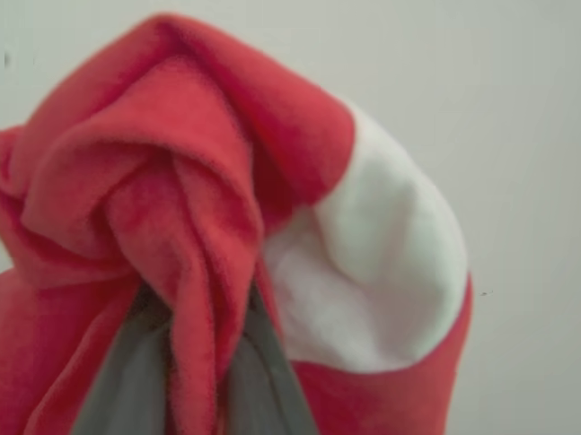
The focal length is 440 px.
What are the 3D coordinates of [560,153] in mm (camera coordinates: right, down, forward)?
(253, -61, 460)

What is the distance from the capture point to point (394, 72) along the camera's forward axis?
0.398m

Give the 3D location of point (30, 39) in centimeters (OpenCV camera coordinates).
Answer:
(-18.6, -13.0, 28.1)

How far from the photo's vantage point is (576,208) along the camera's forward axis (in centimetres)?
48.2

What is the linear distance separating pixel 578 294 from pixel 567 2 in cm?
29.5

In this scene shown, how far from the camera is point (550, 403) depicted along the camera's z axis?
55.9 centimetres

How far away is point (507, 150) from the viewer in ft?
1.468

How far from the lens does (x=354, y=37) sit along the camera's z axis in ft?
1.223

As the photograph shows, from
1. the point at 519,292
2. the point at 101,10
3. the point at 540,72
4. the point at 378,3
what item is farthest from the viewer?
the point at 519,292

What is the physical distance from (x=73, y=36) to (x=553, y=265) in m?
0.505

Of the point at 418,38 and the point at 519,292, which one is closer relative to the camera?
the point at 418,38

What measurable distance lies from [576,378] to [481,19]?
1.379ft

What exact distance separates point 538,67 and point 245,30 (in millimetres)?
272

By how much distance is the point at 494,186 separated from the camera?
455 millimetres

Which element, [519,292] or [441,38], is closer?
[441,38]

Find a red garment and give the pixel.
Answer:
(162, 151)

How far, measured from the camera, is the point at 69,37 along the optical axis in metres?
0.291

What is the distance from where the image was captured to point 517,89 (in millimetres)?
432
